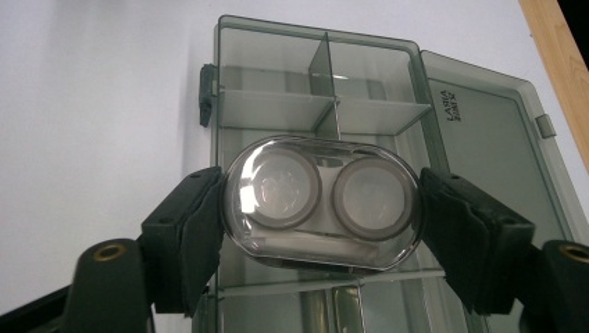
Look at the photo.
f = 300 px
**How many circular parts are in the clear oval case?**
Two

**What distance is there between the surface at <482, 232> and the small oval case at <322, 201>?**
3.9 cm

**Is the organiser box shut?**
No, the organiser box is open.

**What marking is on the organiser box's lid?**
Dark printed lettering

